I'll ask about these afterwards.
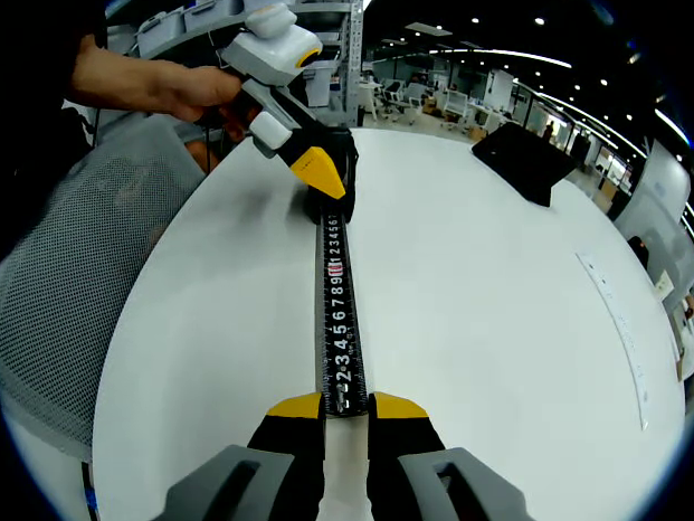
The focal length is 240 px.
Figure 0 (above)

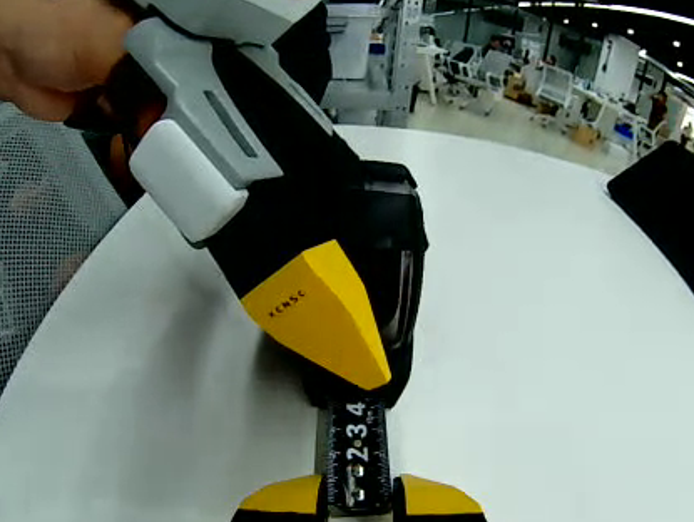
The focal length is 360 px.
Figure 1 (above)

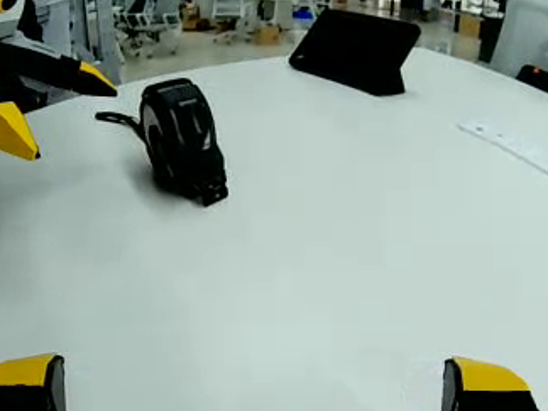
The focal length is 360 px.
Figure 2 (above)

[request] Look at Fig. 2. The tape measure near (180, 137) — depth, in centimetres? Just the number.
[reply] 26.6
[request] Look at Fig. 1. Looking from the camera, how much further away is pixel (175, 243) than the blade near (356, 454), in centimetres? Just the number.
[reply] 13.2
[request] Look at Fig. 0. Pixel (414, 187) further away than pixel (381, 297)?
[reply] Yep
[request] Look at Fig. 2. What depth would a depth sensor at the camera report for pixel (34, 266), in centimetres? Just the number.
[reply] 21.5
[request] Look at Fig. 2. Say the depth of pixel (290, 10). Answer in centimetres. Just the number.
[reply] 428.6
